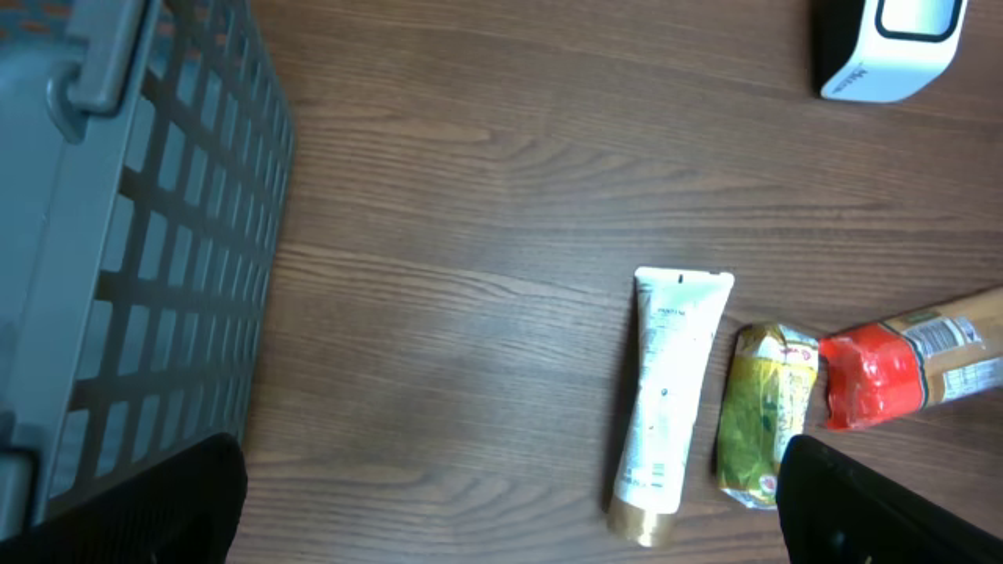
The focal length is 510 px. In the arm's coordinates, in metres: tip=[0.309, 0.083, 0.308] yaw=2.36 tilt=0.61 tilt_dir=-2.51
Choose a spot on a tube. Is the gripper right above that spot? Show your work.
Tube: at (680, 295)
Spot straight below the gripper: (458, 381)
Gap right in the picture ~ 0.170 m
Gap up in the picture ~ 0.069 m
Picture right, in the arm's axes = (cos(yaw), sin(yaw)) = (cos(2.36), sin(2.36)) = (-0.710, 0.704)
Picture up, in the arm's axes = (-sin(yaw), cos(yaw)) = (-0.704, -0.710)
Move = gap right * picture right + gap up * picture up = 0.170 * (-0.710, 0.704) + 0.069 * (-0.704, -0.710) = (-0.169, 0.071) m
Goal = tip + move = (0.309, 0.083) + (-0.169, 0.071) = (0.140, 0.154) m
Distance to move = sqrt((-0.169)**2 + 0.071**2) = 0.183 m
Lined up (within 0.02 m)? 0.183 >= 0.02, so no
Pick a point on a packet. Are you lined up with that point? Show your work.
Packet: at (774, 362)
Spot straight below the gripper: (458, 381)
Gap right in the picture ~ 0.239 m
Gap up in the picture ~ 0.017 m
Picture right, in the arm's axes = (cos(yaw), sin(yaw)) = (cos(2.36), sin(2.36)) = (-0.710, 0.704)
Picture up, in the arm's axes = (-sin(yaw), cos(yaw)) = (-0.704, -0.710)
Move = gap right * picture right + gap up * picture up = 0.239 * (-0.710, 0.704) + 0.017 * (-0.704, -0.710) = (-0.182, 0.156) m
Goal = tip + move = (0.309, 0.083) + (-0.182, 0.156) = (0.127, 0.239) m
Distance to move = sqrt((-0.182)**2 + 0.156**2) = 0.240 m
Lined up (within 0.02 m)? 0.240 >= 0.02, so no
